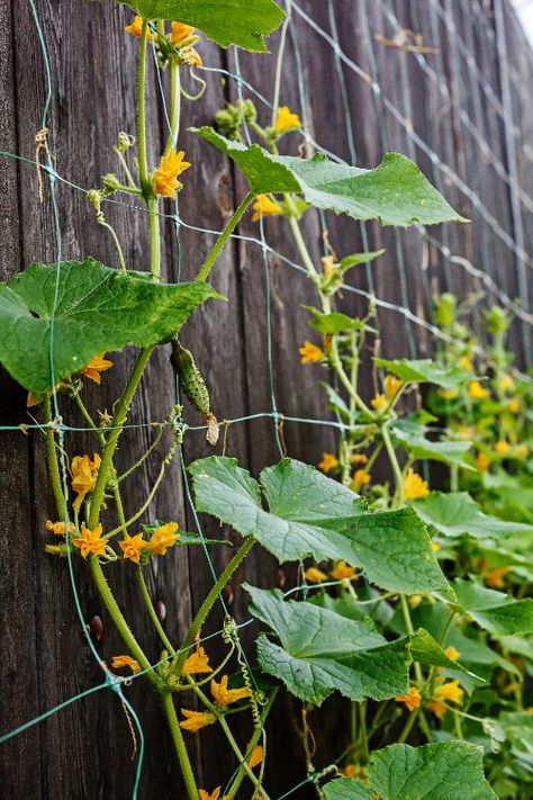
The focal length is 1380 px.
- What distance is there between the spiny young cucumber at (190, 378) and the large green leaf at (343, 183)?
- 0.144 metres.
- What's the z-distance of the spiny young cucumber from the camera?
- 0.776 metres.
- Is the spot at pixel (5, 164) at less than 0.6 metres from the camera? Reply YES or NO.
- NO.
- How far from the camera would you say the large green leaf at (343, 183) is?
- 0.796 metres.
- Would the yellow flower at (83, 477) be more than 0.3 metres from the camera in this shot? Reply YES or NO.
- YES.
